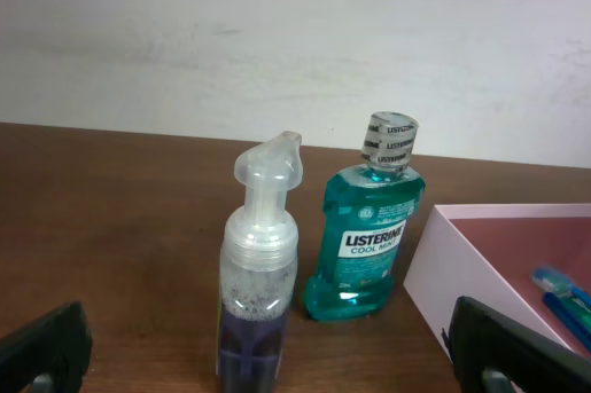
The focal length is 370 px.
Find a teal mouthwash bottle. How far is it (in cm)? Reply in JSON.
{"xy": [375, 188], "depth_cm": 24.6}
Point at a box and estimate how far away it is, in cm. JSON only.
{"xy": [487, 243], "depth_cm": 33.0}
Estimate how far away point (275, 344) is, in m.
0.222
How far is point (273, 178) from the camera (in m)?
0.182
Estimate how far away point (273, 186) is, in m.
0.183
